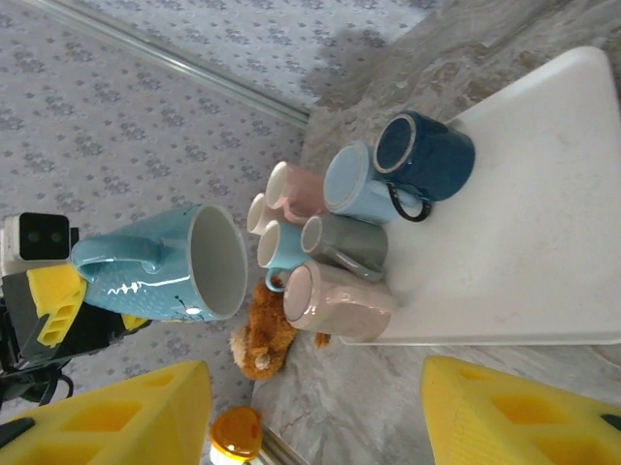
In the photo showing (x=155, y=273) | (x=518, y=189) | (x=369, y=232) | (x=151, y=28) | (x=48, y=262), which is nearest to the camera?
(x=155, y=273)

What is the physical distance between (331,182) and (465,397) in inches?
18.77

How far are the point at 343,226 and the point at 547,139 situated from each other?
0.248 meters

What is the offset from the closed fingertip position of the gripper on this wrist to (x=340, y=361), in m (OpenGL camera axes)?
(0.041, -0.155, -0.464)

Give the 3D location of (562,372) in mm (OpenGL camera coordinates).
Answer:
(201, -112, -301)

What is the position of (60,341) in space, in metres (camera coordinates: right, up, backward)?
(-0.186, -0.081, -0.278)

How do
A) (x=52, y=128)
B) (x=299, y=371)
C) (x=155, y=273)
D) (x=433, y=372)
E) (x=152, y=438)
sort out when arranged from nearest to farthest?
(x=152, y=438) → (x=433, y=372) → (x=155, y=273) → (x=299, y=371) → (x=52, y=128)

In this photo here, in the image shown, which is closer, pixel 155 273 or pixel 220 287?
pixel 155 273

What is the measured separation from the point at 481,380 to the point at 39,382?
1.266ft

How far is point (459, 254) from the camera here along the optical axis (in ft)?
1.371

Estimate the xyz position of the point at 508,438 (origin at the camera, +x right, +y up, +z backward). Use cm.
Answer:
(2.9, -3.1, -5.6)

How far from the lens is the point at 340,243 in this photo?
0.495 m

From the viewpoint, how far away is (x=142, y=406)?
68 mm

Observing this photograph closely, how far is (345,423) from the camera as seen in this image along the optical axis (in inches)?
20.12

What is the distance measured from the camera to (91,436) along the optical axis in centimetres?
5.9

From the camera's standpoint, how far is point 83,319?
0.318 meters

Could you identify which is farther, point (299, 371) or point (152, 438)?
point (299, 371)

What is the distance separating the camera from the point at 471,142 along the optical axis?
438mm

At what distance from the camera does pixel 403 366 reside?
45.0 centimetres

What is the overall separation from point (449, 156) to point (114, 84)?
0.679 metres

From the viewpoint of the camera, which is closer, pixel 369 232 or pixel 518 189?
pixel 518 189

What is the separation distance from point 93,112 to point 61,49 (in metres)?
0.127

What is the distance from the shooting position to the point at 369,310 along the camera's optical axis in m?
0.465

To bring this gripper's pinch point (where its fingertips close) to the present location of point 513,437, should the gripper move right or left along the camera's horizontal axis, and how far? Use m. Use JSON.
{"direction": "right", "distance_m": 0.029}

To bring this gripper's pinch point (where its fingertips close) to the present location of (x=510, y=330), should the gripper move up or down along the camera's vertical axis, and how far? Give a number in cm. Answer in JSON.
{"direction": "down", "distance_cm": 5.4}

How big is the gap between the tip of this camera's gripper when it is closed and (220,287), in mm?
201

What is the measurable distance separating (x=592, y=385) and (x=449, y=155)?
0.818 feet
